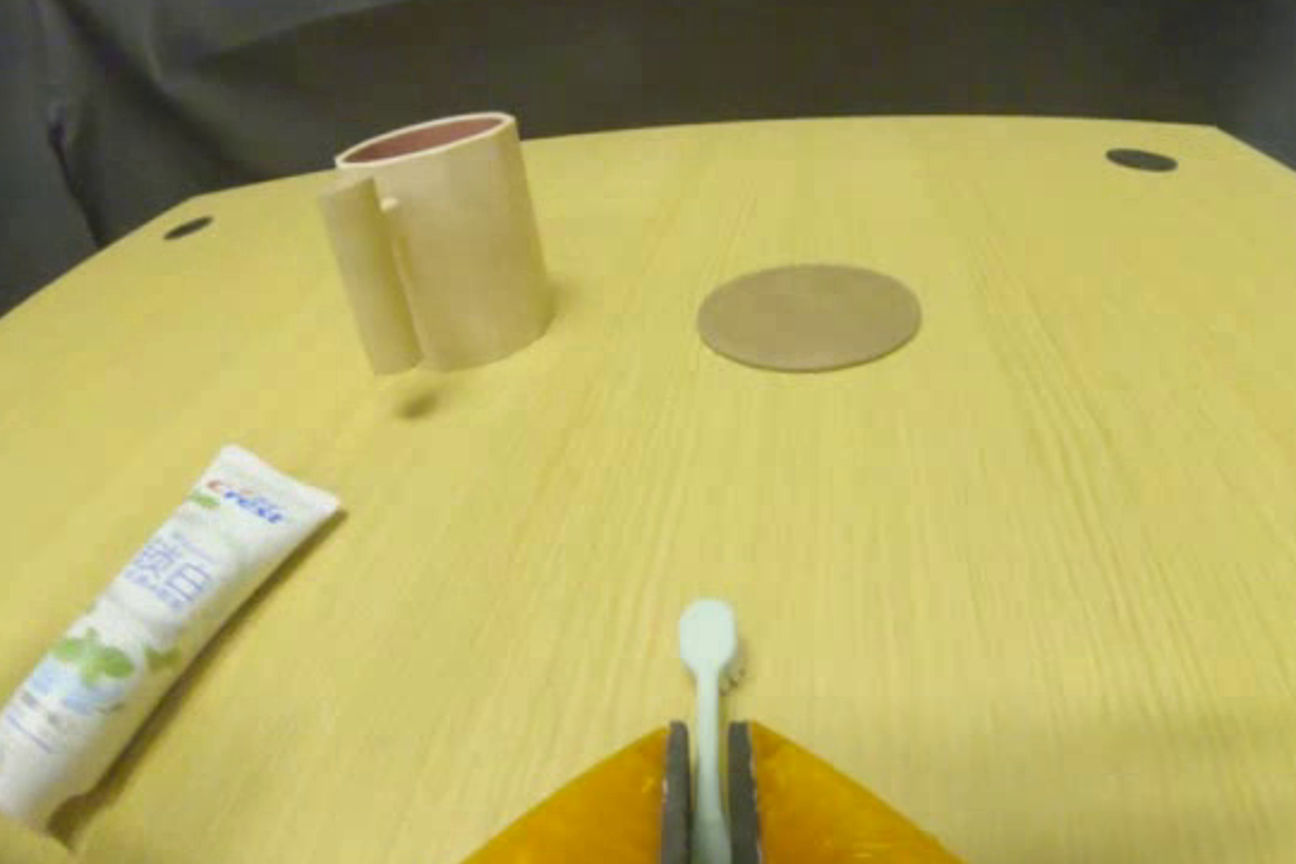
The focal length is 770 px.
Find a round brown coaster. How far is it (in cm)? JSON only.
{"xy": [808, 314], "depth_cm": 30.5}
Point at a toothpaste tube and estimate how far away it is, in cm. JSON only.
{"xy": [255, 510], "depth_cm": 20.0}
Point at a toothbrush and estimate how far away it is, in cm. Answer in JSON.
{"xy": [703, 630], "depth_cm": 16.4}
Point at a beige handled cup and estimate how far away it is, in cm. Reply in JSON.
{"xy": [425, 207], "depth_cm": 25.3}
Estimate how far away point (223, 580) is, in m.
0.18
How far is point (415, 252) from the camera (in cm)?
26.2
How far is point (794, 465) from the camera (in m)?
0.22
